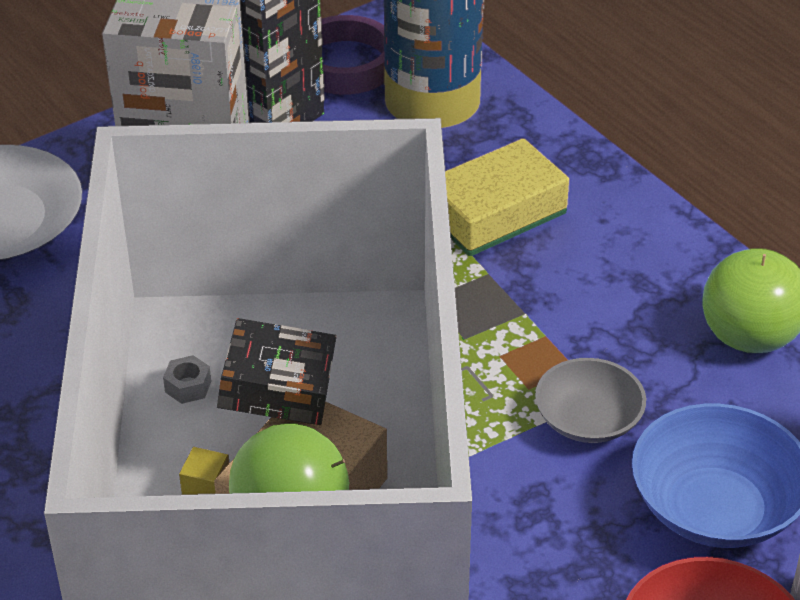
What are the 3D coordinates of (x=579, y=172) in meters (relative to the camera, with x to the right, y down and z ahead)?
(0.158, -0.112, 1.616)

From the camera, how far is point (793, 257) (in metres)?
2.45

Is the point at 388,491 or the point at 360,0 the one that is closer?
the point at 388,491

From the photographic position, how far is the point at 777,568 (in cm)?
129.6

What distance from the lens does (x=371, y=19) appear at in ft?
5.73

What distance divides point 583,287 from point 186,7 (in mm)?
397

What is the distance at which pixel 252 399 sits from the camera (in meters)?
1.30

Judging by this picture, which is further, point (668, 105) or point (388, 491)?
point (668, 105)

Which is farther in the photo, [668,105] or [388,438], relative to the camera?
[668,105]

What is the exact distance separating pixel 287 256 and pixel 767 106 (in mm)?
1392

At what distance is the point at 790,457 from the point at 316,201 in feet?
1.35

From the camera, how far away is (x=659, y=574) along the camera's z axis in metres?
1.25

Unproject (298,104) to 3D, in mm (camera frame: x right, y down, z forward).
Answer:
(-91, -175, 1640)

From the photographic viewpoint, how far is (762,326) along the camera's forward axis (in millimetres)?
1403

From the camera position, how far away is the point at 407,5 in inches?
62.16

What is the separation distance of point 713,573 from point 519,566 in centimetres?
13.7

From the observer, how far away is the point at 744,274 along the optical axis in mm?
1409

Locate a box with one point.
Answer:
[277, 371]

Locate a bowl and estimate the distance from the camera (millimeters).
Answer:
(590,399), 1410 millimeters
